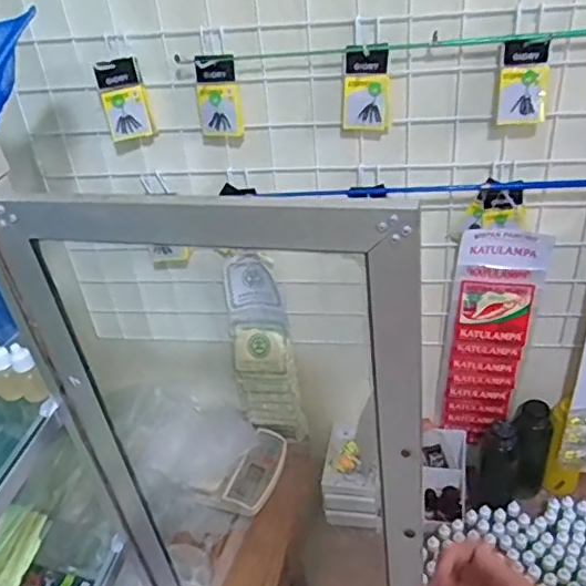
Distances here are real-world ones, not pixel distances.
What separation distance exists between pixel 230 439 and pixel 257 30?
615mm

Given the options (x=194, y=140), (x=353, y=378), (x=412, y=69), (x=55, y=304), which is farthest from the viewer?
(x=353, y=378)

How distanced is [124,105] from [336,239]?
0.52m

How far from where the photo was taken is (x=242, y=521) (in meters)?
0.95

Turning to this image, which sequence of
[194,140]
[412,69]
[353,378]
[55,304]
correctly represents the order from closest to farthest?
[55,304] → [412,69] → [194,140] → [353,378]

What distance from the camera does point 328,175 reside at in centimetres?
84.2

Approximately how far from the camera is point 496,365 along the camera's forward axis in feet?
3.06

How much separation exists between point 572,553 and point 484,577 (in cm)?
53.7

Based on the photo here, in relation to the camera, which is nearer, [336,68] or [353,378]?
[336,68]

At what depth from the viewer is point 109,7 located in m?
0.76

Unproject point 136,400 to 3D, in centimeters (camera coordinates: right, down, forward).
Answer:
(-26.6, 18.4, 107.6)

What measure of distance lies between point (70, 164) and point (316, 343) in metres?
0.43

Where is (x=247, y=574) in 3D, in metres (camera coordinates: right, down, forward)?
(-0.064, 0.393, 0.868)

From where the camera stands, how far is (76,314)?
1.02 meters

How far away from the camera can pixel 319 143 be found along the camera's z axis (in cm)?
82.3

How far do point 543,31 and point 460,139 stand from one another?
0.466ft

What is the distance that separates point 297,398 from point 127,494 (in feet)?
1.51

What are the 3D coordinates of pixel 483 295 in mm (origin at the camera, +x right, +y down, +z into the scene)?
(262, 4, 880)

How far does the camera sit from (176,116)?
2.703 ft

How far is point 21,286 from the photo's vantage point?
0.46 metres

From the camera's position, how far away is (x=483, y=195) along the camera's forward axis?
80.1 centimetres

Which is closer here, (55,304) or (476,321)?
(55,304)
